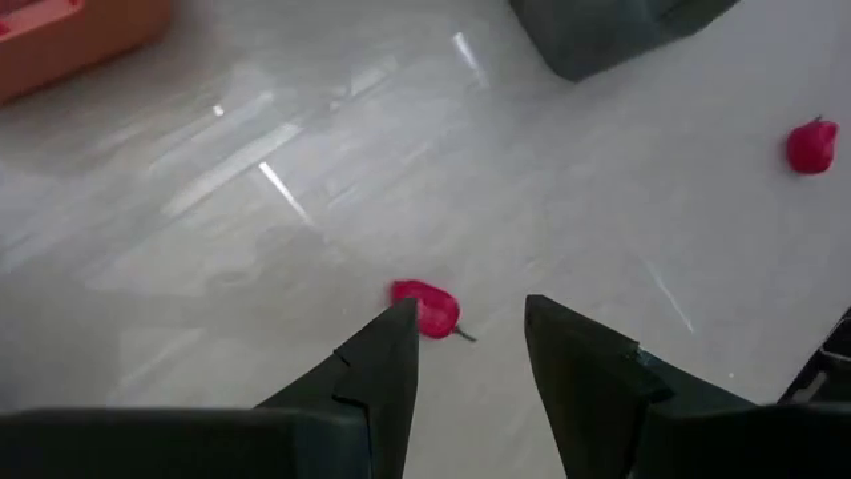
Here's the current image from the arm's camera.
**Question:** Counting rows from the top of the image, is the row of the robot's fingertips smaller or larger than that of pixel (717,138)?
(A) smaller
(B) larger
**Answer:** (B)

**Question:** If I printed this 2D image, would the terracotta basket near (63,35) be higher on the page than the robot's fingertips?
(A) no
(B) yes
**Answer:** (B)

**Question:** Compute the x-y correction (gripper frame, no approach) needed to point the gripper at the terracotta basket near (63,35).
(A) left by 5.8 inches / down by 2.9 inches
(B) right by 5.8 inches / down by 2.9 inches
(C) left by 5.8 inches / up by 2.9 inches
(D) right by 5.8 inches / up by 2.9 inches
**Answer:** (C)

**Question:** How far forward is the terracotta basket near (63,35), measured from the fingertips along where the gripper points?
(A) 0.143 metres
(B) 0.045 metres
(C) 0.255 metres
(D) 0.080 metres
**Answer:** (D)

